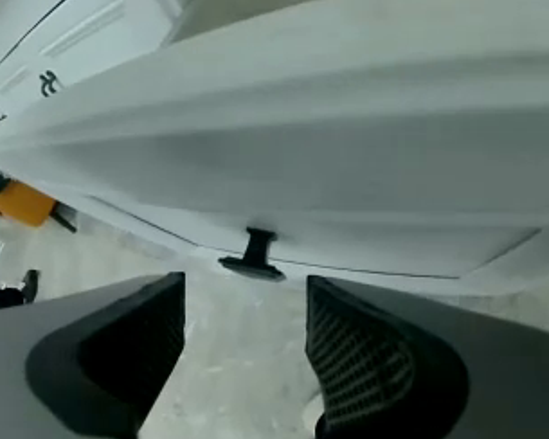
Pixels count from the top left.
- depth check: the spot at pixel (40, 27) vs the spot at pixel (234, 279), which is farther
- The spot at pixel (234, 279).
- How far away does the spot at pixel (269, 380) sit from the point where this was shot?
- Approx. 0.600 m.
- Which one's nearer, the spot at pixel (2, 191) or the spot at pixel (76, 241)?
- The spot at pixel (2, 191).
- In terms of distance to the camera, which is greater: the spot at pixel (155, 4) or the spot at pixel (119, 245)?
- The spot at pixel (119, 245).
